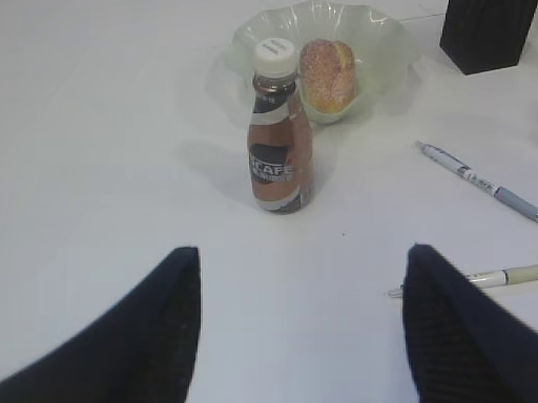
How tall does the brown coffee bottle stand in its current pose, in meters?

0.166

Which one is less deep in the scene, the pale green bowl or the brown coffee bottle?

brown coffee bottle

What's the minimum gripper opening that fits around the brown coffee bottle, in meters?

0.049

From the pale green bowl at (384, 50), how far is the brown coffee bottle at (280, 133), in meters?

0.264

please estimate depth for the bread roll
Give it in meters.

0.550

